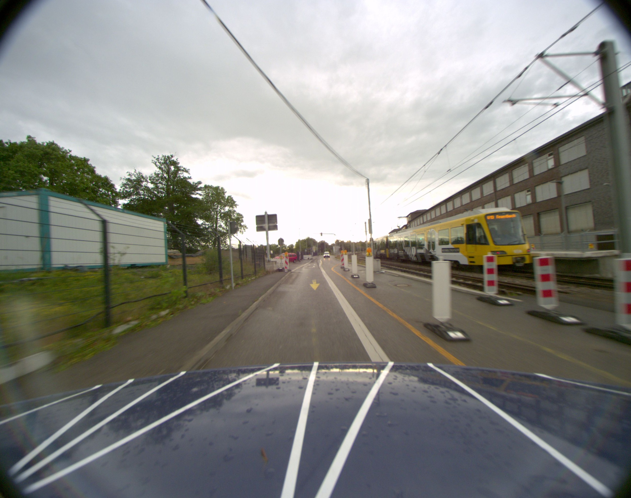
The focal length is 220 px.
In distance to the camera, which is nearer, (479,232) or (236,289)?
(236,289)

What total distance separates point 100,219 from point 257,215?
10864 millimetres

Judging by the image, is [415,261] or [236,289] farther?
[415,261]

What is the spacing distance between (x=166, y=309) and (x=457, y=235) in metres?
20.8

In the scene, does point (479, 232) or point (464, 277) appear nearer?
point (464, 277)

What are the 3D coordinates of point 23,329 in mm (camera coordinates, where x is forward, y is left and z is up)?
(3807, 5030, -1343)

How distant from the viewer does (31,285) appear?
630 centimetres

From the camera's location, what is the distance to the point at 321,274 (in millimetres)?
16358

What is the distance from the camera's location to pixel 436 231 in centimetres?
1750

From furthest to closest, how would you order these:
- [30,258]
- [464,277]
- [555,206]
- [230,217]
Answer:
[230,217] → [555,206] → [464,277] → [30,258]

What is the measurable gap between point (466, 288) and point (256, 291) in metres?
8.61

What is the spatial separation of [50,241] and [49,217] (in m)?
0.85

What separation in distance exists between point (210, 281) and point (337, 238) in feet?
166

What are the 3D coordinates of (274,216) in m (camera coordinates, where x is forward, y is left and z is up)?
(19.42, 3.68, 3.09)

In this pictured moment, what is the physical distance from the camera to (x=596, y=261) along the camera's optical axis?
33.5 ft

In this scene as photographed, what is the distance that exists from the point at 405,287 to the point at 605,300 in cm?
540

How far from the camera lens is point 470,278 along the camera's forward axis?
37.1 ft

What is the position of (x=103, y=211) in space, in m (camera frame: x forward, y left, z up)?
(9.60, 9.26, 1.73)

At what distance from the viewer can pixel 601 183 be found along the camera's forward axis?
90.0 ft

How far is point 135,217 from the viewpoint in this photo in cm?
1127

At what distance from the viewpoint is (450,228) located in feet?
50.9

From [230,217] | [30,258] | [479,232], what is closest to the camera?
[30,258]

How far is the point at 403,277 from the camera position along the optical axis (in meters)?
12.0
